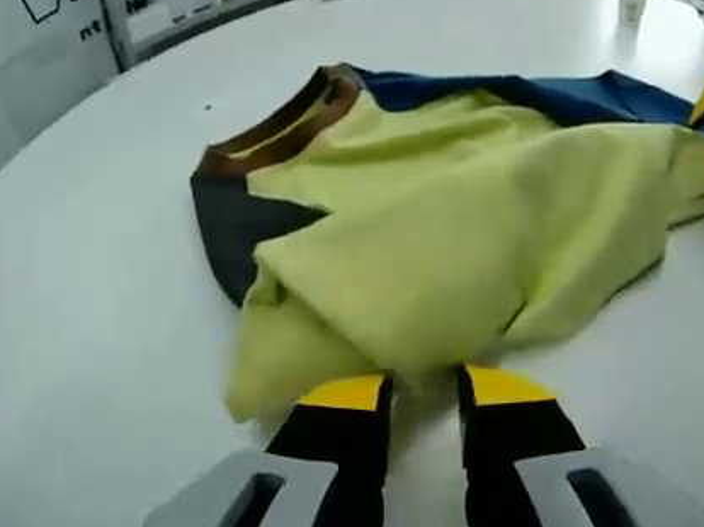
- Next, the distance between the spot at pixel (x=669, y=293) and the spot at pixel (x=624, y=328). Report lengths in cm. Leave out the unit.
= 3.8
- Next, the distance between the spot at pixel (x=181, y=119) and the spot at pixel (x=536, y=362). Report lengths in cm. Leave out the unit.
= 42.1
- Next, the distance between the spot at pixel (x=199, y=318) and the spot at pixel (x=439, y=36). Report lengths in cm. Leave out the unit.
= 46.8
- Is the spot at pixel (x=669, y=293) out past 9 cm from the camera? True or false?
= True
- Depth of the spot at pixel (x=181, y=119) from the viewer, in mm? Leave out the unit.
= 370
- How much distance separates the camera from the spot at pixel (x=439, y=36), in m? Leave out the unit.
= 0.426
